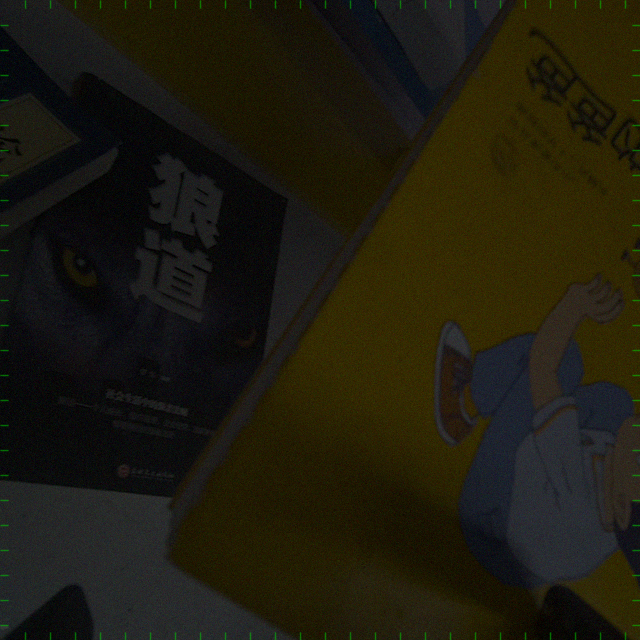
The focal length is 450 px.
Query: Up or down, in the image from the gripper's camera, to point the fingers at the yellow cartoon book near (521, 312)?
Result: up
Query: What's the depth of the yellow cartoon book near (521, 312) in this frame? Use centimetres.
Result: approx. 10.7 centimeters
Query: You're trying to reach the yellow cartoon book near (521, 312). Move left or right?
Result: right
